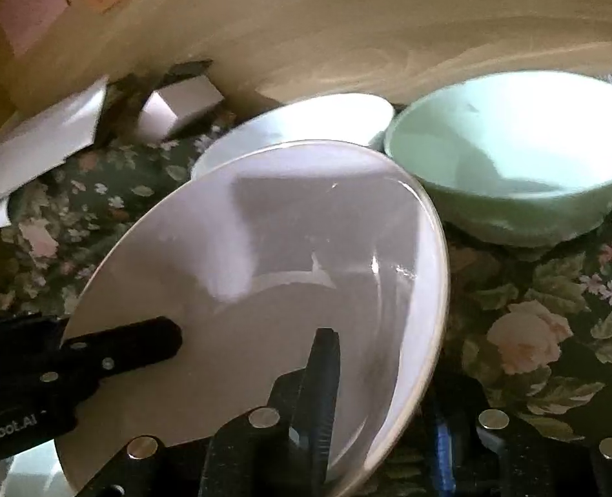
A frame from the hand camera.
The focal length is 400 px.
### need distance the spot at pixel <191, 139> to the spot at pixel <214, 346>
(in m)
The distance separating the spot at pixel <191, 139> and the spot at pixel <214, 346> is roughly 0.206m.

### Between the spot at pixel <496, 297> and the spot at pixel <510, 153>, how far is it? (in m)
distance from the spot at pixel <510, 153> to the spot at pixel <496, 297> is roughly 0.110m

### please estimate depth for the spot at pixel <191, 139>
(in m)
The spot at pixel <191, 139> has a depth from the camera of 0.315m.

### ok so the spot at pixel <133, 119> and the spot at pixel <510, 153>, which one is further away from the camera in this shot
In terms of distance to the camera, between the spot at pixel <133, 119> and the spot at pixel <510, 153> the larger belongs to the spot at pixel <133, 119>.

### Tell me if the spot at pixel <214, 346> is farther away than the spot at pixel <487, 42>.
No.

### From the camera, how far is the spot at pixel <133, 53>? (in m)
The spot at pixel <133, 53> appears at a camera distance of 0.347m.

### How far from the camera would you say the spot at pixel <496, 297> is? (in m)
The spot at pixel <496, 297> is at a depth of 0.167m.

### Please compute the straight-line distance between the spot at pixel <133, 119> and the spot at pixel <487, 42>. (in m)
distance from the spot at pixel <133, 119> to the spot at pixel <487, 42> is roughly 0.297m

